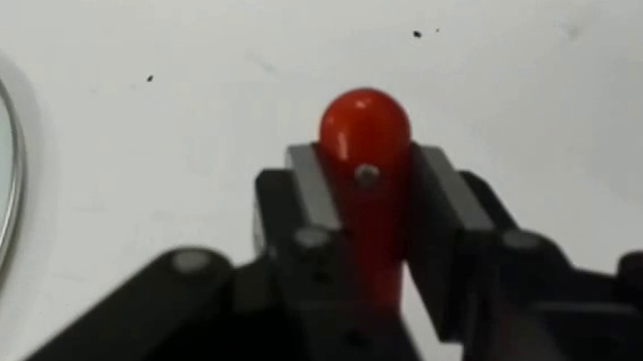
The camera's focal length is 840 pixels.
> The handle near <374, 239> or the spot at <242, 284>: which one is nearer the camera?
The spot at <242, 284>.
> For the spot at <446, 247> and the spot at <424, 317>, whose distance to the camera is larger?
The spot at <424, 317>.
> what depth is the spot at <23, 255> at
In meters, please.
Approximately 0.34 metres.
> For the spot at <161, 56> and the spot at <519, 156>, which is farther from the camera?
The spot at <161, 56>.
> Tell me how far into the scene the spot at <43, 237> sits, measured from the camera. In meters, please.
Approximately 0.34 metres.
